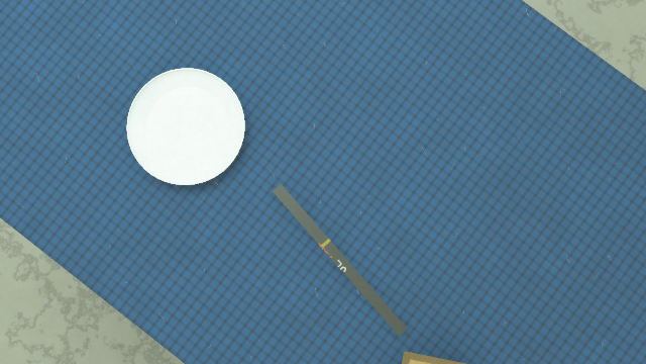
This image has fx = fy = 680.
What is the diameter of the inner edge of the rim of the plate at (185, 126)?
approximately 16 cm
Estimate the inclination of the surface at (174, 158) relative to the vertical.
approximately 90 degrees
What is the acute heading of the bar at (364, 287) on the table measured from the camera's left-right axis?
approximately 49 degrees
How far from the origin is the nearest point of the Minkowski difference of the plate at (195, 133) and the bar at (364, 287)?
approximately 7 cm
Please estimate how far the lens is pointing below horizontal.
approximately 85 degrees
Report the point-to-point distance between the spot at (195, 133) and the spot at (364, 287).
approximately 32 cm
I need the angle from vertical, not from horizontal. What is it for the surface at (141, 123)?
approximately 68 degrees
